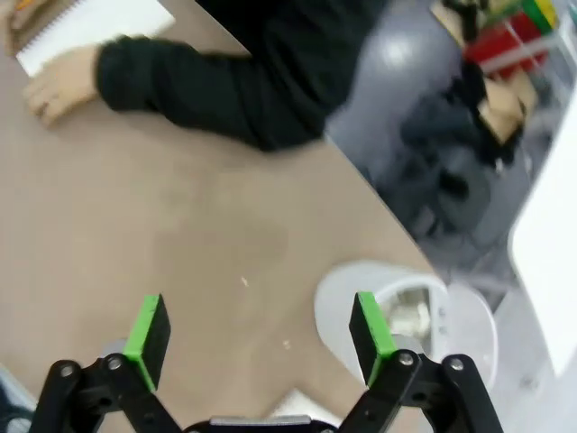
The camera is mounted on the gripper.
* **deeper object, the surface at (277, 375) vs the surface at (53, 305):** surface at (277, 375)
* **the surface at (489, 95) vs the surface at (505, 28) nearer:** surface at (489, 95)
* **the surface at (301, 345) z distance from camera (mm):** 440
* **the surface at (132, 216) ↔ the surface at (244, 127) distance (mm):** 177
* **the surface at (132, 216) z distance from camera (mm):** 377
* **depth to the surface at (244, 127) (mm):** 358
